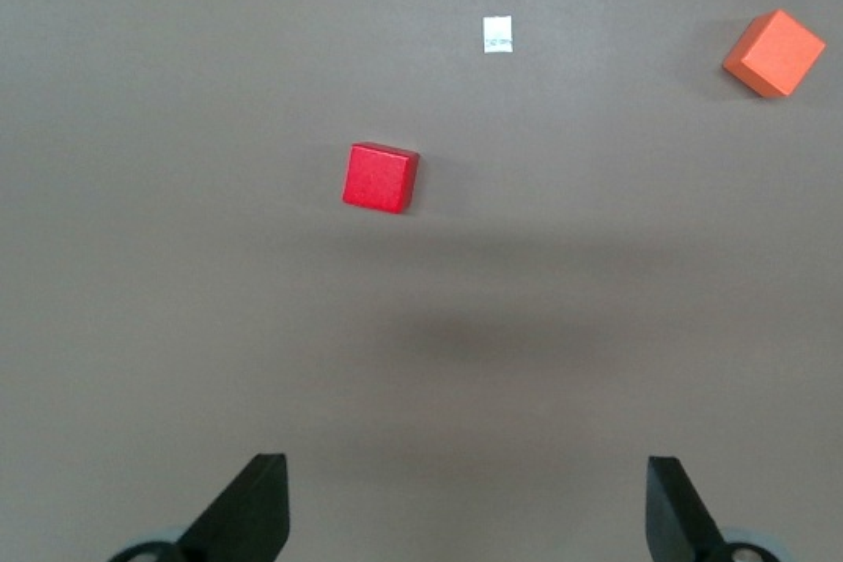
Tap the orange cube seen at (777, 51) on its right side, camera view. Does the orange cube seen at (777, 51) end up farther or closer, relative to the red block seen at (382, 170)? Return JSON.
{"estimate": "closer"}

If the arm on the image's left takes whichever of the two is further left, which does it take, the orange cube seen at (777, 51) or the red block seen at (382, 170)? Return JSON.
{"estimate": "the red block"}

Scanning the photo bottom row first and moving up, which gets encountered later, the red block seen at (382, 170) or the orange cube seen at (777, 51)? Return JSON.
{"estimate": "the orange cube"}

